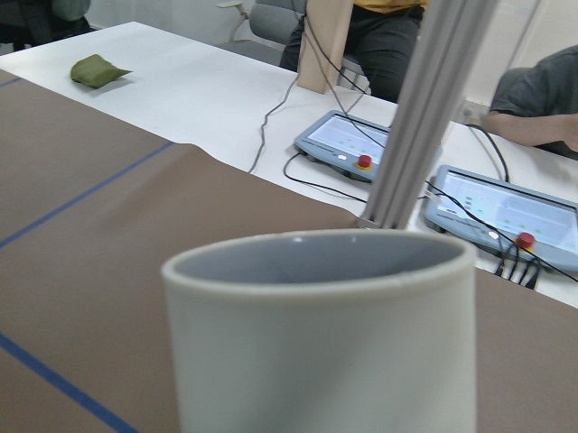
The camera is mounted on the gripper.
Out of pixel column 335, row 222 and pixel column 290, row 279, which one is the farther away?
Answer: That would be pixel column 335, row 222.
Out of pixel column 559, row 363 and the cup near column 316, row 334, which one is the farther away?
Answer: That would be pixel column 559, row 363.
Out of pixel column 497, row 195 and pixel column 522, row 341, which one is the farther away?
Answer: That would be pixel column 497, row 195.
